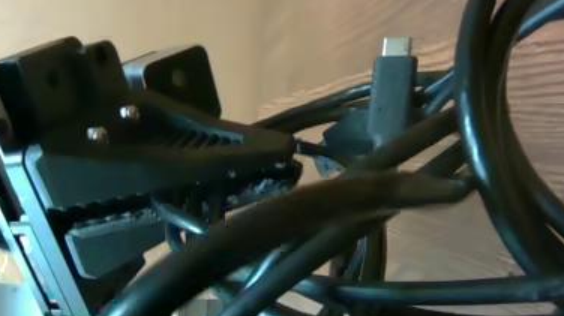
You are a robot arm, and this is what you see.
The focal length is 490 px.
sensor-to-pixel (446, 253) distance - 337 mm
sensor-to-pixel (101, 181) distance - 145 mm
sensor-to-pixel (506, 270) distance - 285 mm
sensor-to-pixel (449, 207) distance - 340 mm
